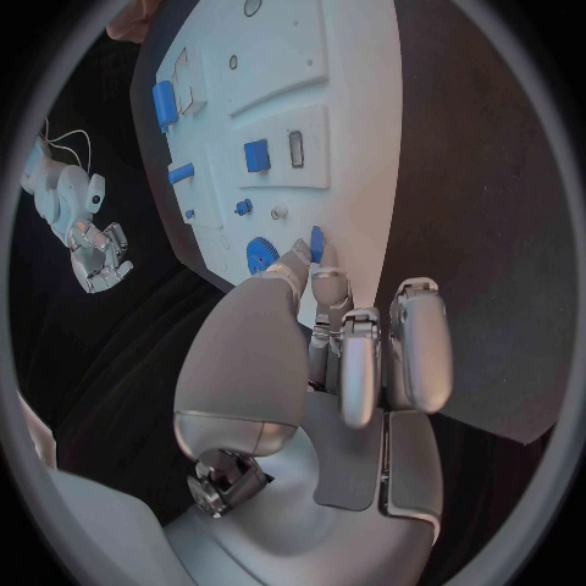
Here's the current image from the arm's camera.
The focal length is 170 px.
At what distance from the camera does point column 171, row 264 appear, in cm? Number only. 87.5
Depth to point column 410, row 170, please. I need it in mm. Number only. 88
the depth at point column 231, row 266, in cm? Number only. 29.0
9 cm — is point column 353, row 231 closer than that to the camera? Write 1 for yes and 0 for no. 0
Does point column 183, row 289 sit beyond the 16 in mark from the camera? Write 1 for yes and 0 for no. 1
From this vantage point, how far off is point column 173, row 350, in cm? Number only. 62.1
